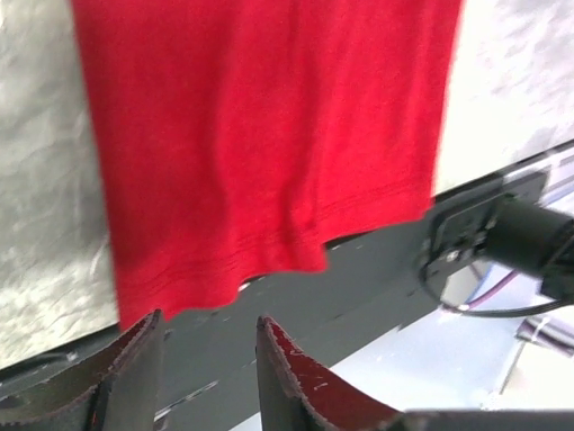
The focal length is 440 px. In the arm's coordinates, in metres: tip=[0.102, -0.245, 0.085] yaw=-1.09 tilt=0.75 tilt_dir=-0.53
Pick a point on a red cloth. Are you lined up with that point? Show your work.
Red cloth: pixel (267, 128)
Spot straight below the gripper: (124, 255)
Error right in the picture ≈ 0.078 m
Error up in the picture ≈ 0.046 m
Picture right, in the arm's axes = (cos(yaw), sin(yaw)) = (cos(-1.09), sin(-1.09)) = (0.462, -0.887)
Picture up, in the arm's axes = (-sin(yaw), cos(yaw)) = (0.887, 0.462)
Move = error right * picture right + error up * picture up = 0.078 * (0.462, -0.887) + 0.046 * (0.887, 0.462) = (0.077, -0.048) m
Goal = tip + move = (0.102, -0.245) + (0.077, -0.048) = (0.179, -0.293) m
Length of the move = sqrt(0.077^2 + (-0.048)^2) = 0.091 m
Lined up (within 0.02 m)? 0.091 >= 0.02, so no
